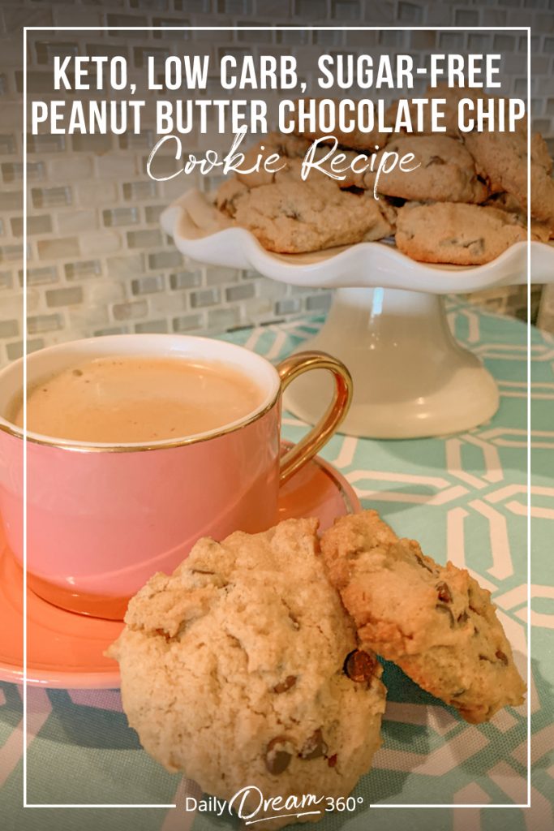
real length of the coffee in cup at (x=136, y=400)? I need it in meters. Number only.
0.087
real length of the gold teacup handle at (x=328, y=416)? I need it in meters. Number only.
0.050
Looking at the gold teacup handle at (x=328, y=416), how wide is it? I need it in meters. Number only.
0.025
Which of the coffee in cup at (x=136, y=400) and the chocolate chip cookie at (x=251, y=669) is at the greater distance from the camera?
coffee in cup
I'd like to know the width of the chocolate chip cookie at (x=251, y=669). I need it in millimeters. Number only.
77
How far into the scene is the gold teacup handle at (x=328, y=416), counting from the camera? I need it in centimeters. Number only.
41.6
